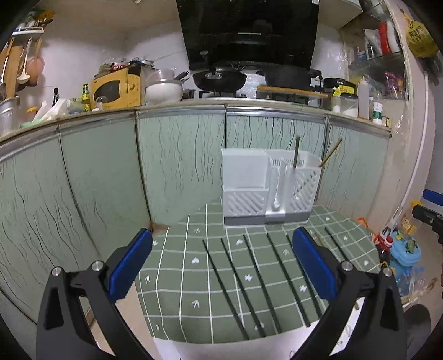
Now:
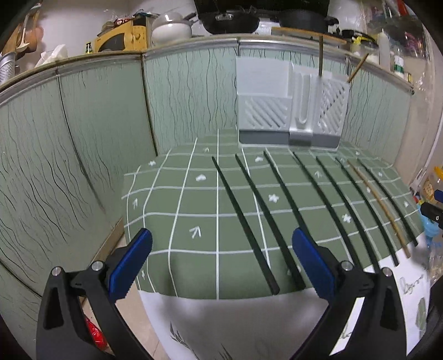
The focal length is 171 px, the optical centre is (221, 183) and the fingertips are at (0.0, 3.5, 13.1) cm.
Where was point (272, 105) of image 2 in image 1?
[251, 197]
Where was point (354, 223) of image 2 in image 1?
[308, 291]
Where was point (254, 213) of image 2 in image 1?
[234, 290]
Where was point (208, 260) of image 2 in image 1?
[205, 321]
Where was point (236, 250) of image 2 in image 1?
[222, 315]
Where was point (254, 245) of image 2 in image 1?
[233, 312]
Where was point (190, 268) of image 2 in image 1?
[194, 326]
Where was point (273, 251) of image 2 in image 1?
[246, 315]
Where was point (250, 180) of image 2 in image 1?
[232, 263]
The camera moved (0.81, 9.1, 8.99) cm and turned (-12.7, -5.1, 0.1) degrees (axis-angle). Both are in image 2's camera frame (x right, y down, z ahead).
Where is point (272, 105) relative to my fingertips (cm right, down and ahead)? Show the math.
Match in image 1: (251, 197)
Lens distortion: too large to triangulate
Depth ≈ 28.2 cm
Right of the camera ≈ 9.5 cm
Down from the camera ≈ -14.5 cm
Offset = (right, down, depth) - fingertips = (9.5, -14.5, 28.2) - (0.0, 3.5, 13.1) = (9.5, -18.0, 15.1) cm
Would closing now pinch that exact spot? no
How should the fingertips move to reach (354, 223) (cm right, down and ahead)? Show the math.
Match in image 1: (308, 291)
Lens distortion: too large to triangulate
Depth ≈ 16.9 cm
Right of the camera ≈ 17.5 cm
Down from the camera ≈ 5.3 cm
Offset = (right, down, depth) - fingertips = (17.5, 5.3, 16.9) - (0.0, 3.5, 13.1) = (17.5, 1.8, 3.8) cm
Would closing now pinch that exact spot? no
